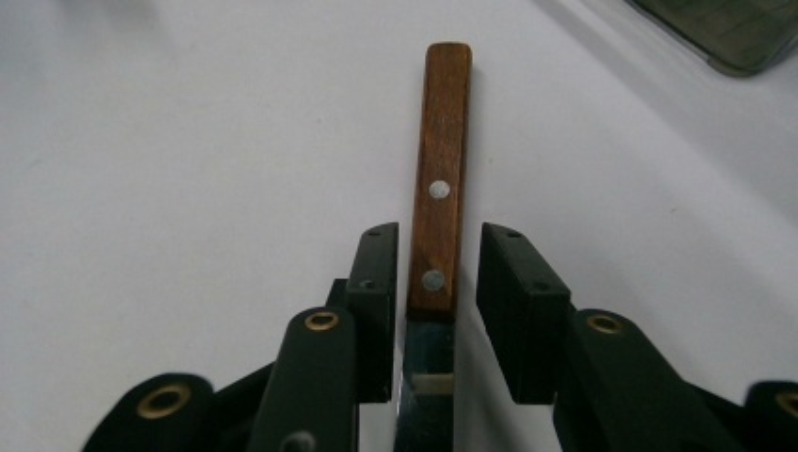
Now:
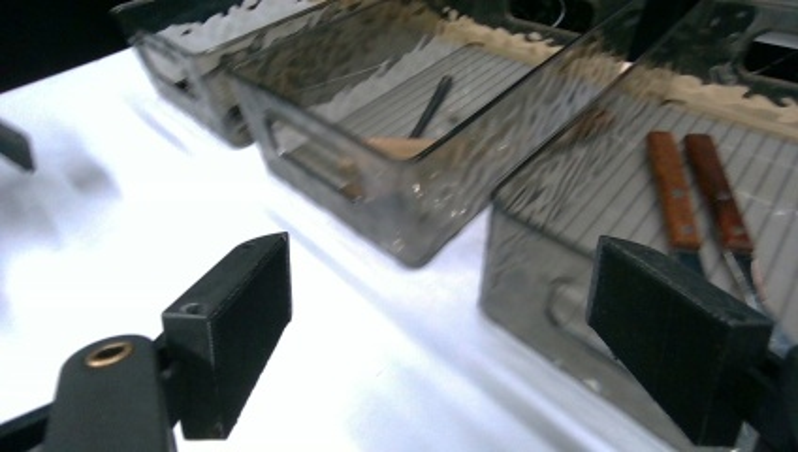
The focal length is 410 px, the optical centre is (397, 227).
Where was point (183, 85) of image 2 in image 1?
out of view
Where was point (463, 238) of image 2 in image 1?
out of view
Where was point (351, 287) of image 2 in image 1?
[628, 82]
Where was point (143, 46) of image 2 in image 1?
out of view
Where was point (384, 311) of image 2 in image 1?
[685, 127]
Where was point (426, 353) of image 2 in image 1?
[759, 202]
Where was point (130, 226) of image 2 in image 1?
out of view
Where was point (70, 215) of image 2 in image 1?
out of view
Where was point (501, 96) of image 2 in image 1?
out of view
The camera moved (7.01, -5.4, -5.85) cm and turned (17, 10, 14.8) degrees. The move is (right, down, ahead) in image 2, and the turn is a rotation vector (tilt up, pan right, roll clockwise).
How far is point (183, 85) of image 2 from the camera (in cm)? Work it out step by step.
In image 1: out of view, so can't triangulate
Depth: about 33.0 cm
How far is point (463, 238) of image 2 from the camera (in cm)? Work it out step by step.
In image 1: out of view, so can't triangulate
Depth: about 24.0 cm
